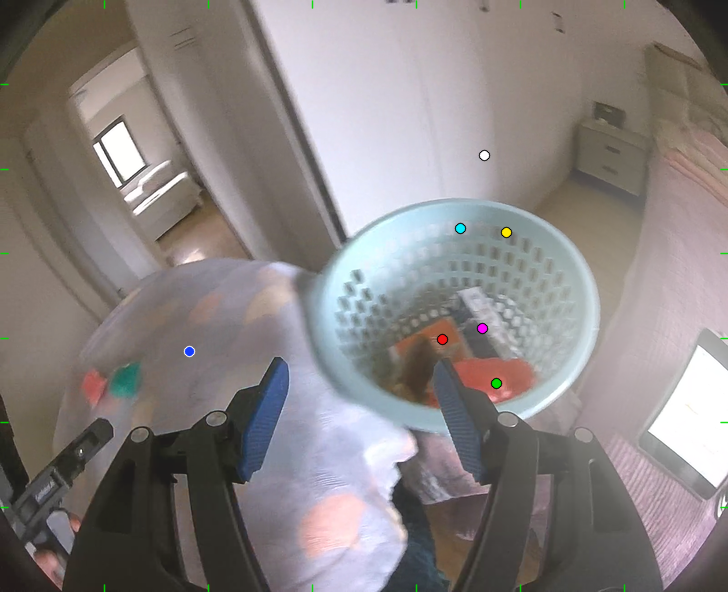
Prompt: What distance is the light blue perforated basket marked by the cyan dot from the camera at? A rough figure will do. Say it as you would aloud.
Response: Thirty-two centimetres.

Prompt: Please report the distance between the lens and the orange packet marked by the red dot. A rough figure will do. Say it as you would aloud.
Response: Thirty-seven centimetres.

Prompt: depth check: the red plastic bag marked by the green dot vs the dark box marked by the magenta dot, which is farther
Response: The dark box.

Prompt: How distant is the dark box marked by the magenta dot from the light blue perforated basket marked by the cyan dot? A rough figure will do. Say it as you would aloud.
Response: Thirteen centimetres.

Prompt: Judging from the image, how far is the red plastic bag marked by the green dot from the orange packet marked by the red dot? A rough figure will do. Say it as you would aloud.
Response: Thirteen centimetres.

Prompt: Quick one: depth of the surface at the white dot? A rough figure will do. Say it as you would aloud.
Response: Eighty-one centimetres.

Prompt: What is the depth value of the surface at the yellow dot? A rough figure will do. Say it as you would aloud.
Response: Twenty-nine centimetres.

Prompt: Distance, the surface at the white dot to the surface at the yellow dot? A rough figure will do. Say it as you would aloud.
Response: Seventy centimetres.

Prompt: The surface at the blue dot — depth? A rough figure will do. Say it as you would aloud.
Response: Twenty-five centimetres.

